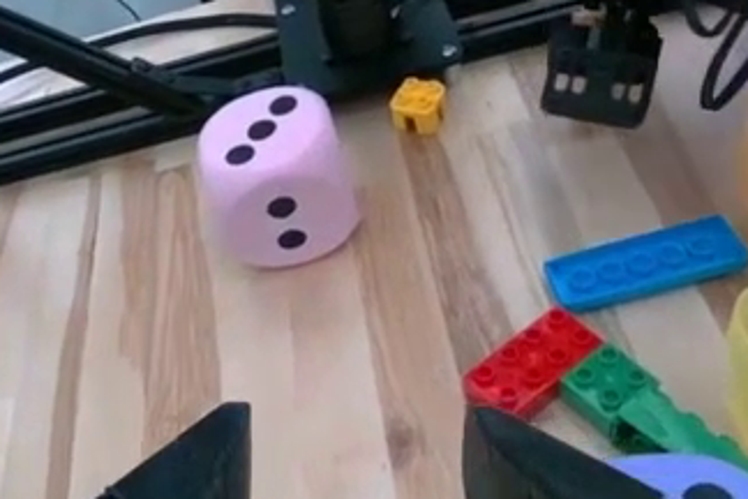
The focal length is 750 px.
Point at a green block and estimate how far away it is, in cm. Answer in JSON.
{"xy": [608, 380], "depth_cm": 35.4}
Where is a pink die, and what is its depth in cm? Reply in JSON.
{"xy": [275, 176], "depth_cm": 41.3}
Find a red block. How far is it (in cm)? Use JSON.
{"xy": [511, 382], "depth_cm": 36.6}
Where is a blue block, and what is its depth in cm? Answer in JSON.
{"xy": [640, 266], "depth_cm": 39.5}
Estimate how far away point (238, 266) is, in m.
0.481
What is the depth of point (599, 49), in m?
0.405
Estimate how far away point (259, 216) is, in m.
0.431
